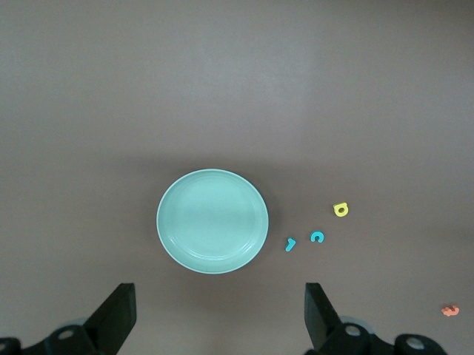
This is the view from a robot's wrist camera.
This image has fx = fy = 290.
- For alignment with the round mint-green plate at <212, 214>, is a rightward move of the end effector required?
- no
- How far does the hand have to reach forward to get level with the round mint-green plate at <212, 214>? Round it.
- Still 36cm.
